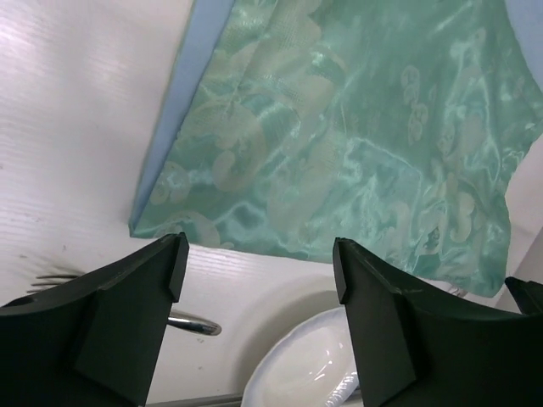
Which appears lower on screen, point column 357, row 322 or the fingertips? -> point column 357, row 322
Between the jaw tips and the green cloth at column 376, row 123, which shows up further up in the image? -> the green cloth at column 376, row 123
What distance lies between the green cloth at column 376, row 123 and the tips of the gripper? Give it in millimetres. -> 251
